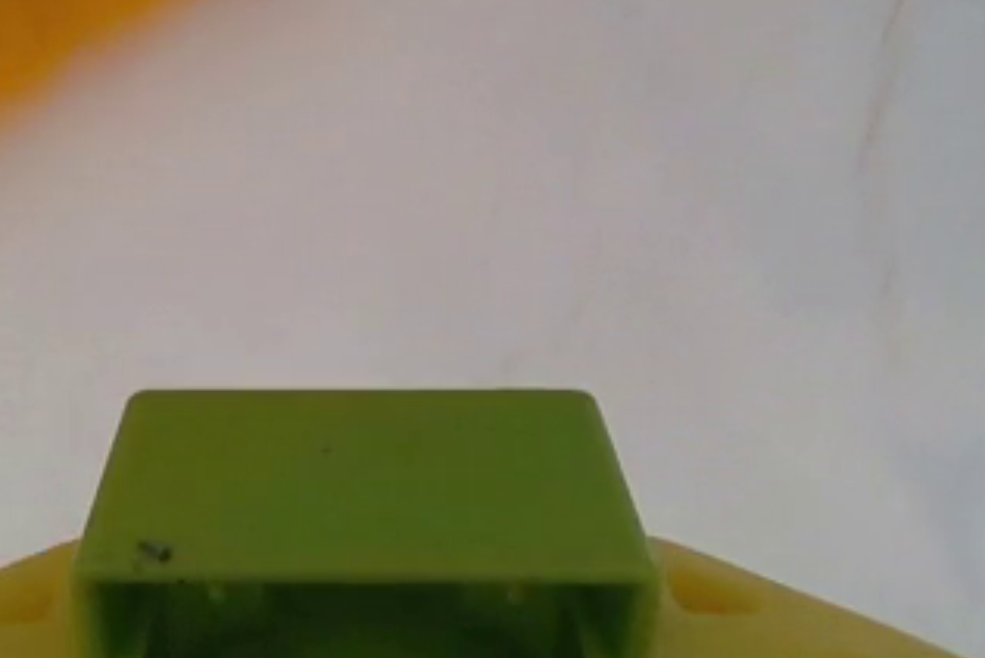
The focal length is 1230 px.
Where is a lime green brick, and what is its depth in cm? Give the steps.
Position in the image: (369, 609)
Opposite edges: (85, 648), (646, 648)
Span in the image = 646 − 85 = 561 px
True span ≈ 3.3 cm
Depth = focal length × true span ÷ span in the image = 1230 × 3.3 ÷ 561 = 7.2 cm
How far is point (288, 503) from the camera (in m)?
0.08
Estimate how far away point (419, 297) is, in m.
0.28
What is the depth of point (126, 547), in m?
0.07
